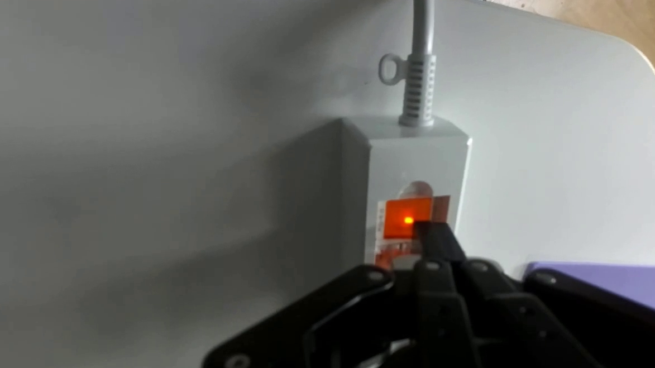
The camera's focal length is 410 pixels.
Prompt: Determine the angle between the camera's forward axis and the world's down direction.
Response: 25°.

